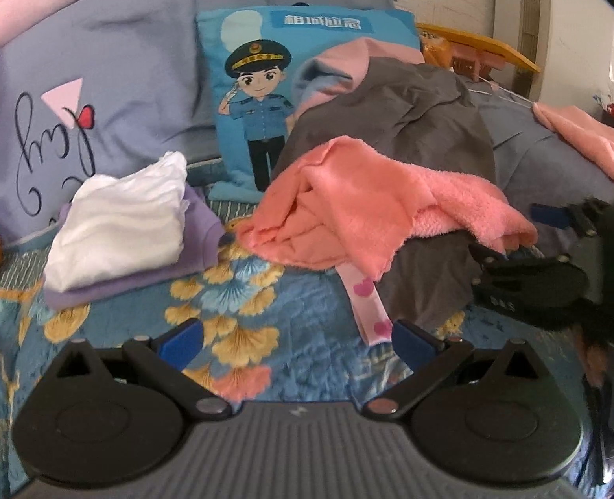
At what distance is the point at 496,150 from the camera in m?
0.384

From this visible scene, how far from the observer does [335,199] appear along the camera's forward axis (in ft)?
1.024

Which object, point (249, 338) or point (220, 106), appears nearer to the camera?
point (249, 338)

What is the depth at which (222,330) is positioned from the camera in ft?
0.931

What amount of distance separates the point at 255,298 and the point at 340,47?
0.365m

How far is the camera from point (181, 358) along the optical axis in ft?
0.354

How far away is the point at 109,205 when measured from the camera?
32.6 centimetres

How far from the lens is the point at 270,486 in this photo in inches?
1.48

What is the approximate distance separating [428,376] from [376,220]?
23.8 centimetres

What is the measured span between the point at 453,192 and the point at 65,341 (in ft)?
1.631

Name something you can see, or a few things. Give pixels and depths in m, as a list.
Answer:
- blue floral quilt [270, 306]: 0.308 m
- folded white garment [121, 227]: 0.295 m
- grey garment [408, 109]: 0.345 m
- coral fleece garment [369, 204]: 0.301 m
- cartoon officer [270, 109]: 0.396 m

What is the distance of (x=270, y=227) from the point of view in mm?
365

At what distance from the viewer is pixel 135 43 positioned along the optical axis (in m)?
0.360

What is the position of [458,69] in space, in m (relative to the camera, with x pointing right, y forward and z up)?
(0.361, 0.524, 0.423)

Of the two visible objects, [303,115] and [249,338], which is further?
[303,115]

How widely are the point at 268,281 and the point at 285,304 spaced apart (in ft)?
0.129

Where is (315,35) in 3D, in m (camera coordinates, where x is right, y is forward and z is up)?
(0.017, 0.382, 0.347)

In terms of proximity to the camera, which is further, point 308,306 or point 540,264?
point 308,306
